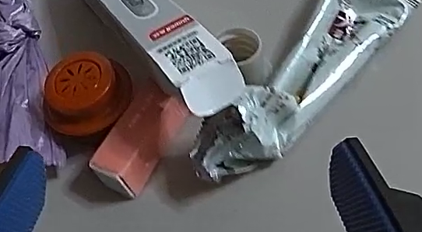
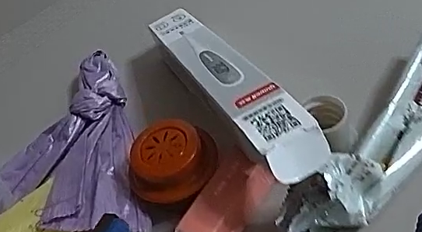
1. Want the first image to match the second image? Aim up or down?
Up.
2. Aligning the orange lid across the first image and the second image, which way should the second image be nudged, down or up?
Up.
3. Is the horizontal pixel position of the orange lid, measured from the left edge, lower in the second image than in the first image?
No.
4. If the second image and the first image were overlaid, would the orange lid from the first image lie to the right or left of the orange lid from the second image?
Left.
